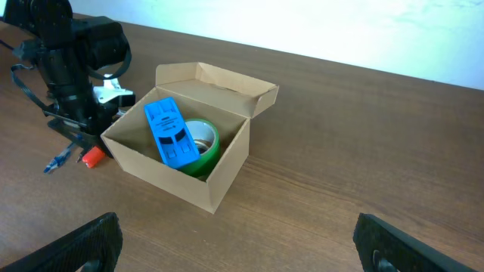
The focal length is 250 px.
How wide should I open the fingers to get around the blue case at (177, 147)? 50 mm.
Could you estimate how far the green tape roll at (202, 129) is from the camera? 428 mm.
